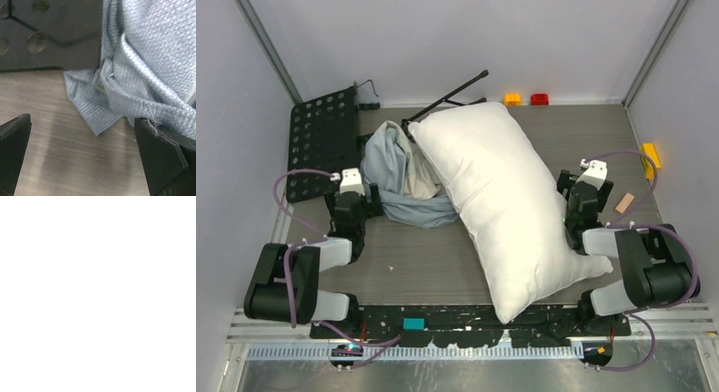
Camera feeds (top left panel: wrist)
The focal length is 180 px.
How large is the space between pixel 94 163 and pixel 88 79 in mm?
83

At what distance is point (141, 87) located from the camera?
5.04 inches

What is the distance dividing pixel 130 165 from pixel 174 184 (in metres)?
0.09

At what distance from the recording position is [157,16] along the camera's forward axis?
0.11m

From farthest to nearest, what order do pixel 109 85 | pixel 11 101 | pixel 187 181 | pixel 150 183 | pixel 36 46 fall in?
pixel 11 101
pixel 36 46
pixel 109 85
pixel 150 183
pixel 187 181

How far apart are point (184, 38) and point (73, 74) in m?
0.10

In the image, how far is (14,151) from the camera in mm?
110

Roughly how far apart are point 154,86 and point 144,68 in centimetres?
1.4

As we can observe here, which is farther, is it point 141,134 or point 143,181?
point 143,181

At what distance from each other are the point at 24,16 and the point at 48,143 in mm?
134

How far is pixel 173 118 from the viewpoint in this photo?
117 millimetres

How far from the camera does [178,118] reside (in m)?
0.12

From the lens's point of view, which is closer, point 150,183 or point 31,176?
point 150,183

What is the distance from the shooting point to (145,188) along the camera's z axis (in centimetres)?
16.7

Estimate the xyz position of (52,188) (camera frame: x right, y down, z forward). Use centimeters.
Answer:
(-4.4, 8.8, 16.7)

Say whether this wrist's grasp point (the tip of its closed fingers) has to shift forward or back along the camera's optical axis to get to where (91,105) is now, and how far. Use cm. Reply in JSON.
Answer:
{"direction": "forward", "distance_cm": 3.3}

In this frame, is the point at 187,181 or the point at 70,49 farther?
the point at 70,49

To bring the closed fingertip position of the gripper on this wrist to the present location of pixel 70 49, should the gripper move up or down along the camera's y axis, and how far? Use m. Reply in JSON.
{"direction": "up", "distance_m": 0.060}

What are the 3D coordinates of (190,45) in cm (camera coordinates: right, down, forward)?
(5.5, -3.1, 10.9)

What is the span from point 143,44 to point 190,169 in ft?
0.27

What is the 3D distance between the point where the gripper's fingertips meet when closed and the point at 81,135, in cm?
3.9

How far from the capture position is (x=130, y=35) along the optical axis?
0.13 meters

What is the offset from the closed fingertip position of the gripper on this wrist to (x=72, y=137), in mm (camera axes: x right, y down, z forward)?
(-13, 22, 33)

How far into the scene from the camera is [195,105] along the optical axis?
0.428 feet

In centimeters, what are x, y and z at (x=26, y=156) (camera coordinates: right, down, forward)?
(-7.4, 6.1, 17.6)

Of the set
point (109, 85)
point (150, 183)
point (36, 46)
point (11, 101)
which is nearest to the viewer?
point (150, 183)

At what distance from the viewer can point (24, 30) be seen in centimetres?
17.3
